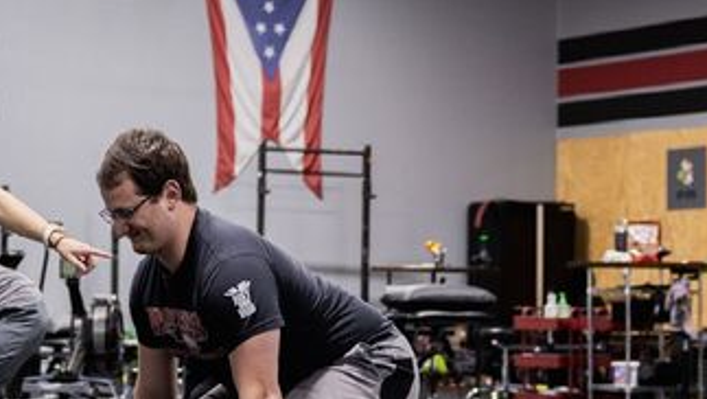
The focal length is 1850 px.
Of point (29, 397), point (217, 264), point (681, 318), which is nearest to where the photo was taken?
point (217, 264)

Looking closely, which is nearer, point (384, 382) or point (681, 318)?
point (384, 382)

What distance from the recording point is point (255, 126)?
17.3m

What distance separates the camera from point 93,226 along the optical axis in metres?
16.7

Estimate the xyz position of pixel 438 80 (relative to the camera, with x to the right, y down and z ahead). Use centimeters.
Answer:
(84, -118, 1840)

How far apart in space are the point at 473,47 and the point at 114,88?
12.7ft

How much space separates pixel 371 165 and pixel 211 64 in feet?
5.89

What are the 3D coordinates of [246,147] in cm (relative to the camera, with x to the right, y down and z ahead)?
(-100, -48, 1732)

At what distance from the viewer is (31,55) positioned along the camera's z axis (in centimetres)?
1656

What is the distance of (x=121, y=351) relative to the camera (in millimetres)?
10666

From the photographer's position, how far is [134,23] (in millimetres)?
16931

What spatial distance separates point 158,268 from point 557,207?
49.1 ft

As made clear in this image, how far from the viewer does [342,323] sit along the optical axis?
3.84m

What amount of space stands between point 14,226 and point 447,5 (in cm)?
1452

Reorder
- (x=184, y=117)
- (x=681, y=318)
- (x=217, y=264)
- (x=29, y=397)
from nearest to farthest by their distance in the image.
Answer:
(x=217, y=264) < (x=29, y=397) < (x=681, y=318) < (x=184, y=117)

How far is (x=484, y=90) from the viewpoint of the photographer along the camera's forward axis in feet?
61.2

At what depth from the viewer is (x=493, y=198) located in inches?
732

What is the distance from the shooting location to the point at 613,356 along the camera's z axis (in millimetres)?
13602

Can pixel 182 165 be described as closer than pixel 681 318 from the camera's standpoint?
Yes

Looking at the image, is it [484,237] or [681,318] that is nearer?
[681,318]

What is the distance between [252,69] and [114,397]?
274 inches

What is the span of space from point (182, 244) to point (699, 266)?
8963mm

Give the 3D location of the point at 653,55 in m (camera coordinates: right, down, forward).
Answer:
(2.85, -1.36, 17.87)
